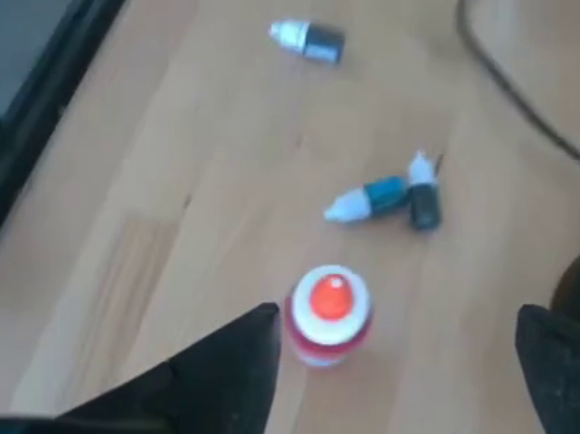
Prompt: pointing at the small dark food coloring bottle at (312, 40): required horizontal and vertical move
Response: Needs 36 mm to the left and 80 mm up to point at the small dark food coloring bottle at (312, 40).

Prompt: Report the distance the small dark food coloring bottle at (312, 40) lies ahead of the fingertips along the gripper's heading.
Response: The small dark food coloring bottle at (312, 40) is 235 mm ahead.

